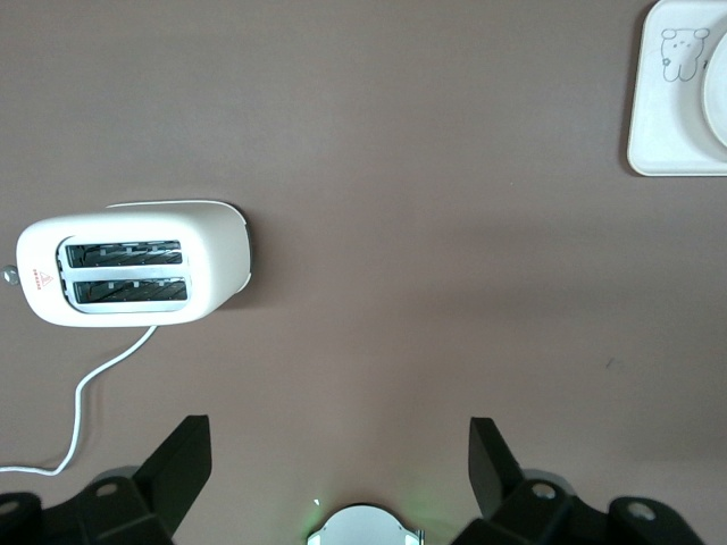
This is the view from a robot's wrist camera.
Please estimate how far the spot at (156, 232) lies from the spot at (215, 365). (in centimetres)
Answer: The distance is about 27.4 centimetres.
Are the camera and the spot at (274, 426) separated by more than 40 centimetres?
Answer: Yes
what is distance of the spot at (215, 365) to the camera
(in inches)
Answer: Approximately 26.7 inches.
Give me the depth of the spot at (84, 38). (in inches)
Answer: Its depth is about 22.6 inches.
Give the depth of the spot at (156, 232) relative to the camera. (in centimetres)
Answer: That's 47.6 centimetres.
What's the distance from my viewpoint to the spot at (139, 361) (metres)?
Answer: Roughly 0.678 metres.
